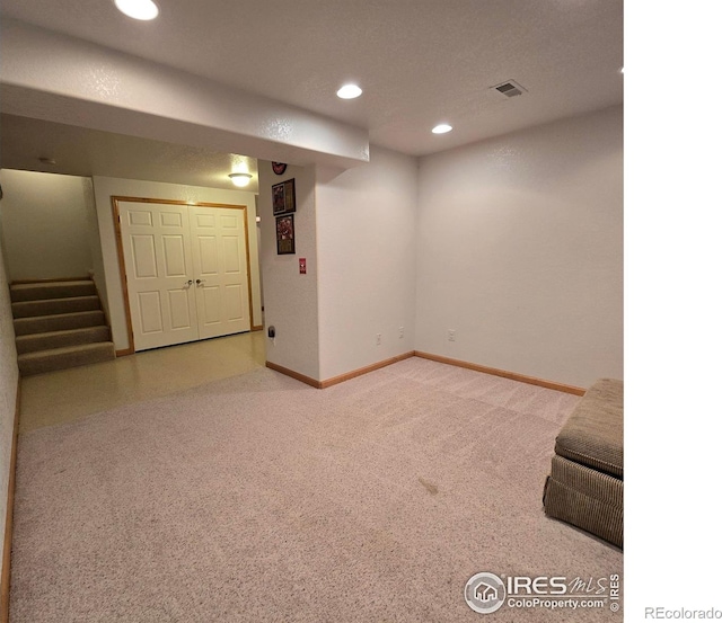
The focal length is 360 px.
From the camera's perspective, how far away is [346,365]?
3660 millimetres

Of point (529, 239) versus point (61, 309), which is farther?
point (61, 309)

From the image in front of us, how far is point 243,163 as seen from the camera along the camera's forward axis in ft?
13.0

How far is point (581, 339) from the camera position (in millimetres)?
3121

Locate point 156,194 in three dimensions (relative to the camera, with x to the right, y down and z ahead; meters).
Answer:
(-2.77, -1.59, 4.81)

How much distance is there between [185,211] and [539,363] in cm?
496

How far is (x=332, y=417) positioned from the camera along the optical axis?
283 cm

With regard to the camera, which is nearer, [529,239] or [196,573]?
[196,573]

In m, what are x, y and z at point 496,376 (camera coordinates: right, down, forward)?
(1.40, 0.68, 3.67)

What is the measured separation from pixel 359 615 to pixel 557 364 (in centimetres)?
277

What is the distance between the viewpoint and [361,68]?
2.07 metres

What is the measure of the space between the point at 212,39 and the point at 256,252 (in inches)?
172

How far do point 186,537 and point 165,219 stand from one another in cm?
445

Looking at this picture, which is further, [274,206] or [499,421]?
[274,206]

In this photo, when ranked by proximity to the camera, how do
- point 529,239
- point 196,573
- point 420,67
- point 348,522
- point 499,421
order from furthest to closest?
point 529,239, point 499,421, point 420,67, point 348,522, point 196,573

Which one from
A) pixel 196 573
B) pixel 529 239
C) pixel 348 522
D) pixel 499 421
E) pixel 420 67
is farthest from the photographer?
pixel 529 239

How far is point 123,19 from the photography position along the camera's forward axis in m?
1.63

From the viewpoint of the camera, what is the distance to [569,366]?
3.22m

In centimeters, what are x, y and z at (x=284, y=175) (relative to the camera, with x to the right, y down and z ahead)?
(-74, -133, 346)

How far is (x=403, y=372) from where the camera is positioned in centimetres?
387

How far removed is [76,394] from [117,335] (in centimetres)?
145

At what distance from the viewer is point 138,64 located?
6.37ft

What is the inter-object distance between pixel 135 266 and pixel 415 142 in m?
3.87
